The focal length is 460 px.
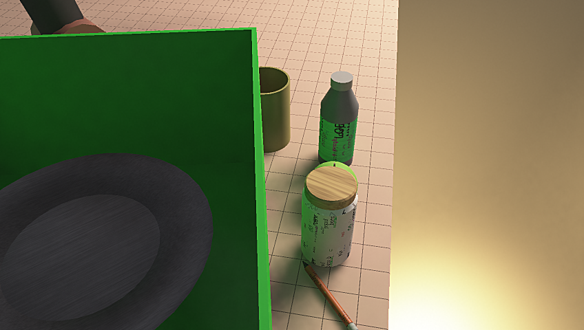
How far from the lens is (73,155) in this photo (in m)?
0.67

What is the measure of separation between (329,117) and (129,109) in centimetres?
27.4

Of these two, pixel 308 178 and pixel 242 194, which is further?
pixel 242 194

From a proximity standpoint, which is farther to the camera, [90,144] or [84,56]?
[90,144]

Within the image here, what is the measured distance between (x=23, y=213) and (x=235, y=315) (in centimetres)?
25.7

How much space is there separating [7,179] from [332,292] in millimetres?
505

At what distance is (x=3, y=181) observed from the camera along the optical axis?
67.5cm

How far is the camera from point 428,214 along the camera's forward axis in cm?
151.3

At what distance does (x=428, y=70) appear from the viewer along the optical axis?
218.4cm

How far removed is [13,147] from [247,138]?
331 mm

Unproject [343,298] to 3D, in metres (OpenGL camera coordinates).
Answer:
(0.060, -0.156, -0.533)

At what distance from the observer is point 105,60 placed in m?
0.57

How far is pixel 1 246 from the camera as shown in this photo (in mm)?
467

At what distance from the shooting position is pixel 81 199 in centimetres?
51.6

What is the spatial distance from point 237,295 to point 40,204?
24.1 cm

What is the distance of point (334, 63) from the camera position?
92.8 centimetres

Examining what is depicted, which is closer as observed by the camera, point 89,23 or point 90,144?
point 90,144

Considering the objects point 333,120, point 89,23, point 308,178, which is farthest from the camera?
point 89,23

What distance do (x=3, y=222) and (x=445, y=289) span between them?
3.753ft

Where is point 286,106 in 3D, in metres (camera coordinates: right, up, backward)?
(-0.008, 0.088, -0.688)

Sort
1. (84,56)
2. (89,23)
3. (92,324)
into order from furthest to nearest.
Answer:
(89,23) > (84,56) > (92,324)

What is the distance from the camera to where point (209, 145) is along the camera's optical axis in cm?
67.6

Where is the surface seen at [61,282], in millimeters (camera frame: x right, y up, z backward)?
(-220, -113, -438)
